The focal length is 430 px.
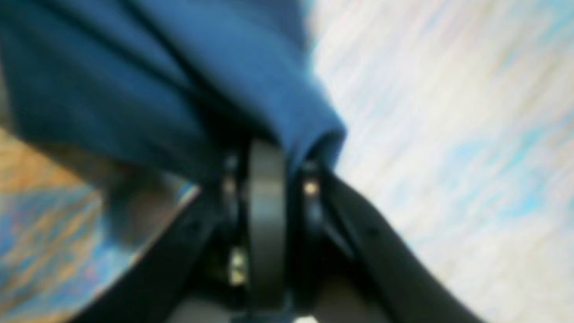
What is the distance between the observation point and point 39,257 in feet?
0.948

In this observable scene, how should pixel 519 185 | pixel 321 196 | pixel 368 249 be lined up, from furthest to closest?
pixel 519 185 > pixel 321 196 > pixel 368 249

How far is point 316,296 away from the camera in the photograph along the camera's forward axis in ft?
0.324

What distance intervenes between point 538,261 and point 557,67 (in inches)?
7.96

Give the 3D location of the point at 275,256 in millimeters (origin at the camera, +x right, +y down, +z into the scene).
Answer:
(-3, 22, 96)

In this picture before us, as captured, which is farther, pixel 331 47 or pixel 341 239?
pixel 331 47

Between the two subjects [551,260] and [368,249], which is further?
[551,260]

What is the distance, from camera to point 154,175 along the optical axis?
0.324 m

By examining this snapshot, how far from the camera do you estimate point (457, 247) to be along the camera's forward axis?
1.120 ft

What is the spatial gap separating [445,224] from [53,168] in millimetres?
308

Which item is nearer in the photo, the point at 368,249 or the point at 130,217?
the point at 368,249

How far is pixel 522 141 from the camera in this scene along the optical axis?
1.279 feet

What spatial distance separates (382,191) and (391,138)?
5.0 centimetres

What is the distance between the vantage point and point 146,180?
0.321 metres

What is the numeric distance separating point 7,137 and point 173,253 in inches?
12.08

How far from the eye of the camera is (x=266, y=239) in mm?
96

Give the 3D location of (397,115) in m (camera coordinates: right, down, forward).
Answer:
(0.096, -0.040, 0.379)

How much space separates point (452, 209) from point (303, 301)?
0.285 meters

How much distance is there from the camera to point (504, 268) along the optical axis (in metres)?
0.341

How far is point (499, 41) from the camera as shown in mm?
431

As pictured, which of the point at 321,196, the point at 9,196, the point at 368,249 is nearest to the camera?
the point at 368,249

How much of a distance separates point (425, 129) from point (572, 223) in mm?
147

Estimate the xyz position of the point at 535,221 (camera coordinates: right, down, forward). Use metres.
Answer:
(0.209, 0.051, 0.361)
